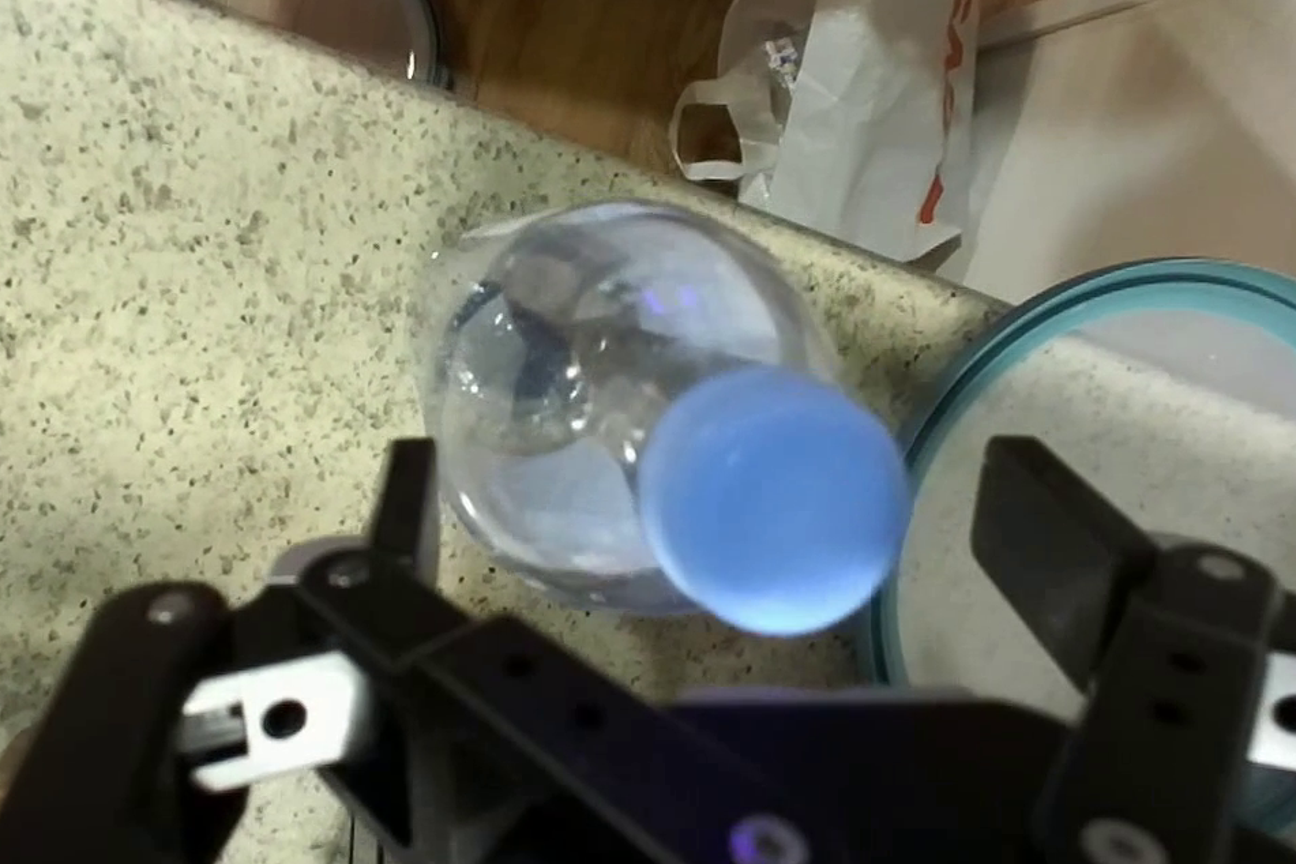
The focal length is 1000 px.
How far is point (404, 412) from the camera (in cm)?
36.3
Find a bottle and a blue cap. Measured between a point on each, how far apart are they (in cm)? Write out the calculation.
Bottle: at (669, 472), depth ≈ 12.6 cm
Blue cap: at (773, 485), depth ≈ 12.1 cm
Difference in the image plane ≈ 1.2 cm
Depth difference = 12.6 - 12.1 = 0.5 cm
Distance = √(difference in the image plane² + depth difference²) = √(1.2² + 0.5²) = 1.3 cm
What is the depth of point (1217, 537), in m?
0.422
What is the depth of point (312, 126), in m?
0.345
